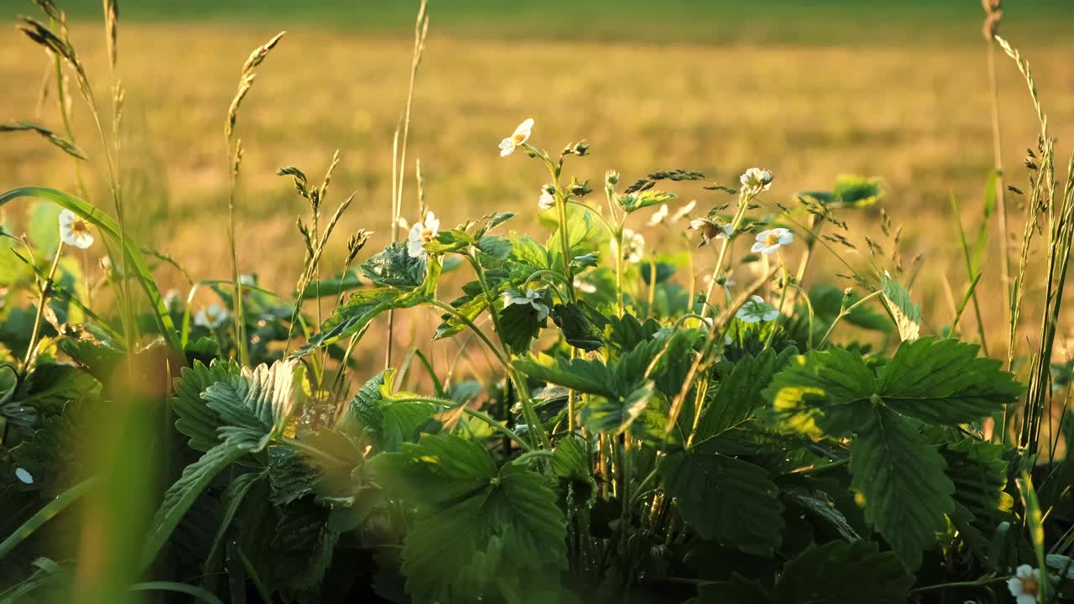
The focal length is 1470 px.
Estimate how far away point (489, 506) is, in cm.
49.2
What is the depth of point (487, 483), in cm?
49.7
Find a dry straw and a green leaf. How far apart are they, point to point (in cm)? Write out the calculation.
Dry straw: at (233, 173), depth ≈ 57.2 cm
Green leaf: at (892, 428), depth ≈ 48.9 cm
Gap in the image plane ≈ 25.3 cm
Depth gap = 57.2 − 48.9 = 8.3 cm
Distance = √(gap in the image plane² + depth gap²) = √(25.3² + 8.3²) = 26.6 cm
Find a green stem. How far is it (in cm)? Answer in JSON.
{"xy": [507, 369], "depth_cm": 54.9}
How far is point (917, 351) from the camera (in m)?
0.493
